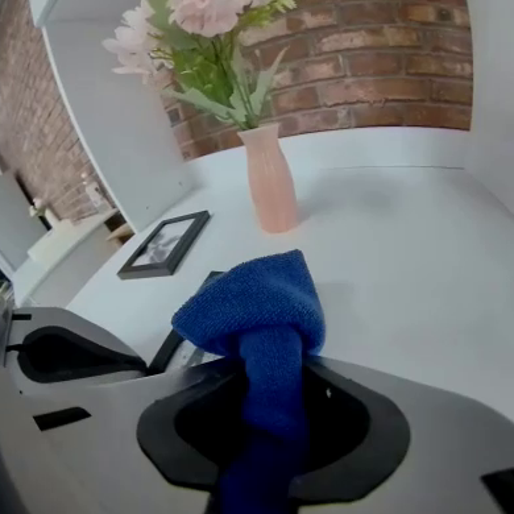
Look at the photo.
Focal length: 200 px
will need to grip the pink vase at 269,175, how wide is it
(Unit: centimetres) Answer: 5.0 centimetres
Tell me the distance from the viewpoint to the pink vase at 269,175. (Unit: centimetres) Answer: 21.6 centimetres
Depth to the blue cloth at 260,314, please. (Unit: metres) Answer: 0.089 metres
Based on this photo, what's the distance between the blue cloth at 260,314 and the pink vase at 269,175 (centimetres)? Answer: 17.4 centimetres
